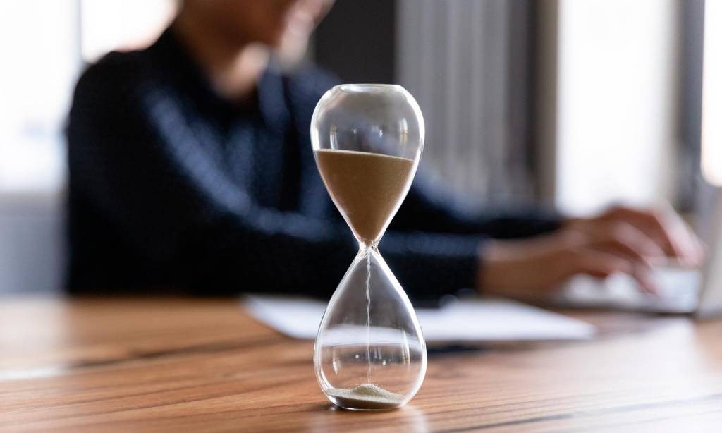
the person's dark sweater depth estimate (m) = 1.296
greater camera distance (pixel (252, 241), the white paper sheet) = pixel (252, 241)
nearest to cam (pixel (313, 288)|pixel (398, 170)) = pixel (398, 170)
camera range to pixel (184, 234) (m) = 1.140
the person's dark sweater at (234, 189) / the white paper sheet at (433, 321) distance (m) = 0.414
